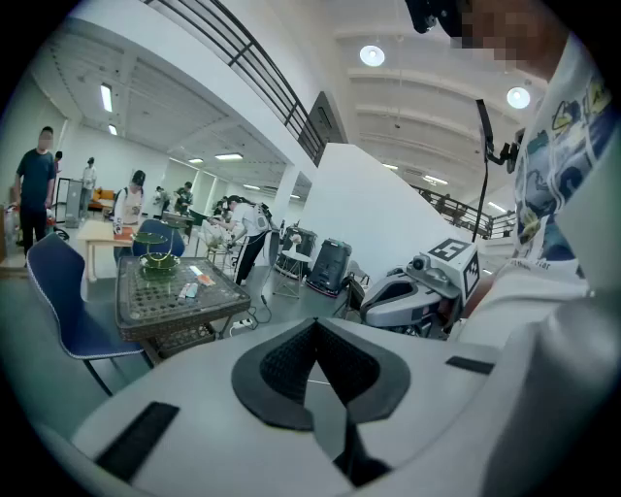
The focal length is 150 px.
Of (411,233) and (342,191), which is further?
(342,191)

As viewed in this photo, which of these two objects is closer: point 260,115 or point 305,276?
point 260,115

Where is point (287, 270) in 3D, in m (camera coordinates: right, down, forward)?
(-0.544, 0.536, 3.193)

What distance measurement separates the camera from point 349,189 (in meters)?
3.447

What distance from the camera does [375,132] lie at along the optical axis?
4.892 metres

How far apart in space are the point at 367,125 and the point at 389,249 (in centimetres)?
523.7

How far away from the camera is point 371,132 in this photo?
500.3 cm

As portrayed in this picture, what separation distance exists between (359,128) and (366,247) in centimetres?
533.0

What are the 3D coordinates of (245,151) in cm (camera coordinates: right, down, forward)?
(-179.6, -256.0, 338.3)

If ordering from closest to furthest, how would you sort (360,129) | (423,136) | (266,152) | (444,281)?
(444,281) < (266,152) < (423,136) < (360,129)

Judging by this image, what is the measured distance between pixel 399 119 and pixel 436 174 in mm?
3433

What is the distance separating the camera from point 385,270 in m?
3.062

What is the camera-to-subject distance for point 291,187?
3.174 meters

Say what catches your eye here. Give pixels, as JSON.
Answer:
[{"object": "table", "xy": [175, 314]}]

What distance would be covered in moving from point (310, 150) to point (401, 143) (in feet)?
14.175

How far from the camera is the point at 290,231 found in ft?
10.268

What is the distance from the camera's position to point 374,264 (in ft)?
10.377

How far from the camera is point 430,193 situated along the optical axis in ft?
13.925
